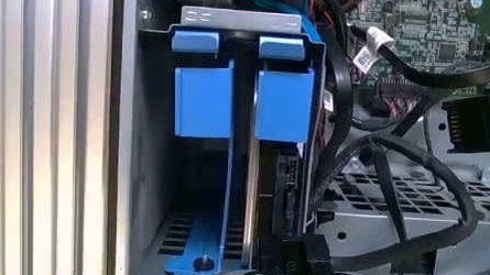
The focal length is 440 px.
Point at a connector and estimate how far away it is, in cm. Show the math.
Pixel: (478, 120)
Endpoints: (473, 97), (480, 152)
Size in pixels = sqrt((480 - 473)^2 + (152 - 97)^2) = 55 px
Real size: about 1.4 cm
Distance = focal length * real size / size in pixels = 440 * 1.4 / 55 = 11.2 cm
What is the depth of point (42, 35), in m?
0.310
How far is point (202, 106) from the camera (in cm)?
16.2
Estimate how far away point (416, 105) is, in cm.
28.9
